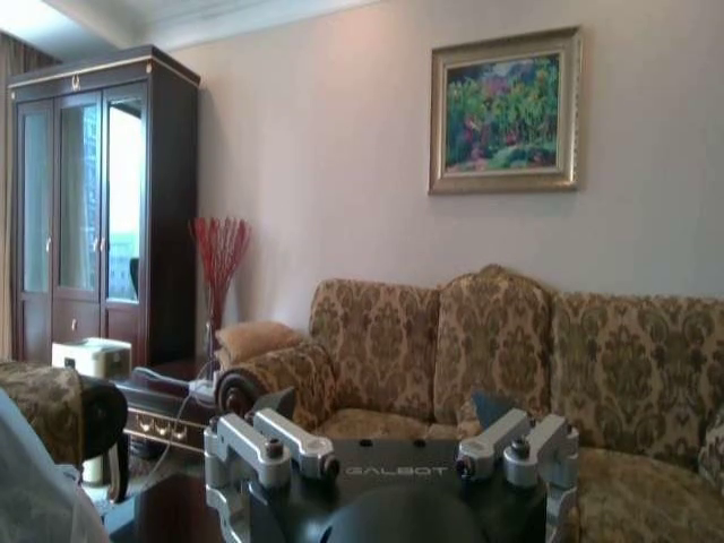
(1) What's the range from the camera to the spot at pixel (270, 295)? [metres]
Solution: 2.607 metres.
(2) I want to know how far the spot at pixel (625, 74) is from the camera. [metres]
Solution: 1.872 metres.
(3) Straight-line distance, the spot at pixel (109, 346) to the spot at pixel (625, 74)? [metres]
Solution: 3.104 metres.
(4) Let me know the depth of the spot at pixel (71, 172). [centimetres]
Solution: 271.3 centimetres.
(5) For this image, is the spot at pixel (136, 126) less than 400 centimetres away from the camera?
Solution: Yes.
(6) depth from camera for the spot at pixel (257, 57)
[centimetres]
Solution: 263.7 centimetres.
